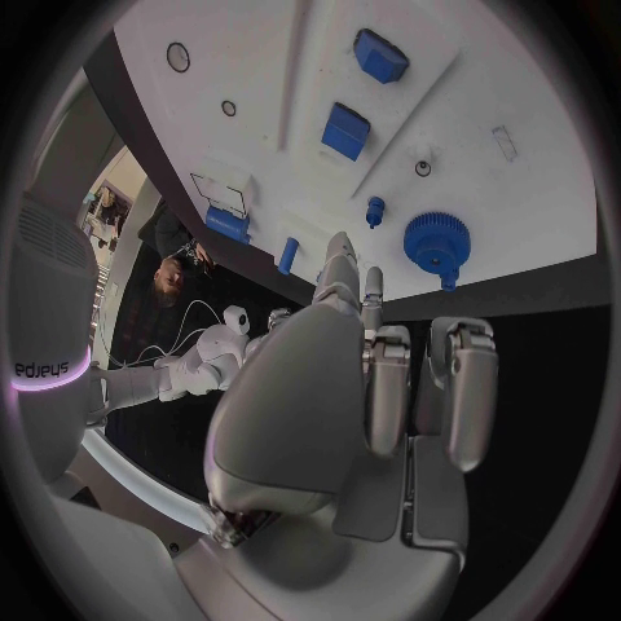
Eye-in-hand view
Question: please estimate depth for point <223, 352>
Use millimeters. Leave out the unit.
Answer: 313

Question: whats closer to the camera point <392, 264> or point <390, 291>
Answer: point <392, 264>

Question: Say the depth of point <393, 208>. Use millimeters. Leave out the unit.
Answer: 127

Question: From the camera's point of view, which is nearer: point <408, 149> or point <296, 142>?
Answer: point <408, 149>

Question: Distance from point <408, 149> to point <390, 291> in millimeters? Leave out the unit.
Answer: 216

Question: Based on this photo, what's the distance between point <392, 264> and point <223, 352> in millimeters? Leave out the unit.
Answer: 320

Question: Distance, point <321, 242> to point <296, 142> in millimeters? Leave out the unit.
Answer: 100

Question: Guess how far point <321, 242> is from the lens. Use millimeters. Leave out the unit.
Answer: 198

